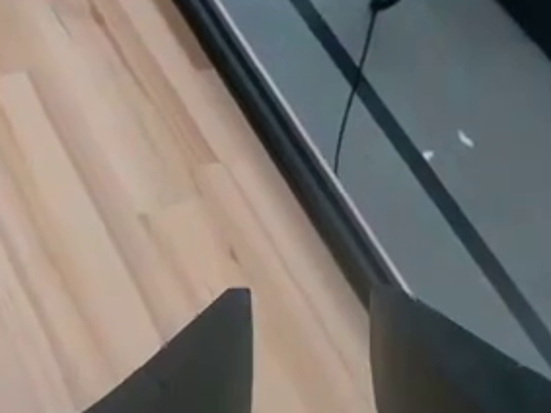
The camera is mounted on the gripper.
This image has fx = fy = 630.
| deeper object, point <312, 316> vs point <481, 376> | point <312, 316> |
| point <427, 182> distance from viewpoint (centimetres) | 175 |
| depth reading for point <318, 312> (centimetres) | 39 |
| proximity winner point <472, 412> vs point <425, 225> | point <472, 412> |
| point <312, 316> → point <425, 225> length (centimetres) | 133 |
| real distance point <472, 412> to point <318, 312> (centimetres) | 33 |
